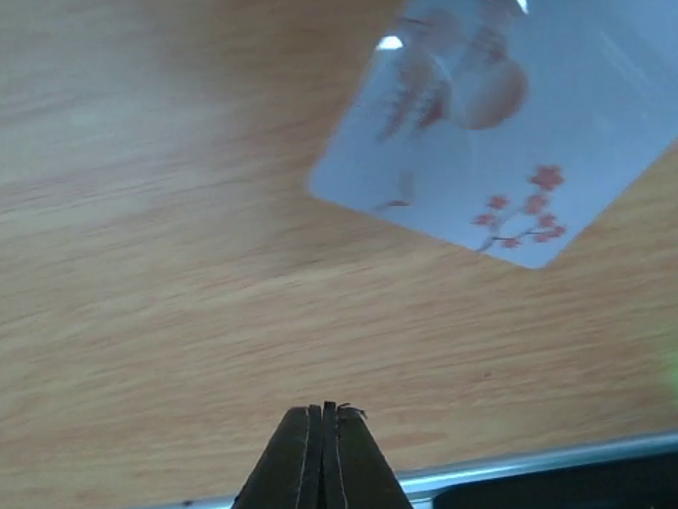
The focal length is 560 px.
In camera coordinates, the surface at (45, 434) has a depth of 15.1 cm.
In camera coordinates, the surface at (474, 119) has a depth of 9.0 cm.
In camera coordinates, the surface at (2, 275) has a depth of 10.6 cm.
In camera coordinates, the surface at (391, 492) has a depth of 6.4 cm.
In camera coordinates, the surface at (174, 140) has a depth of 8.8 cm.
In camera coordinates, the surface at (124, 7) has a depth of 7.3 cm.
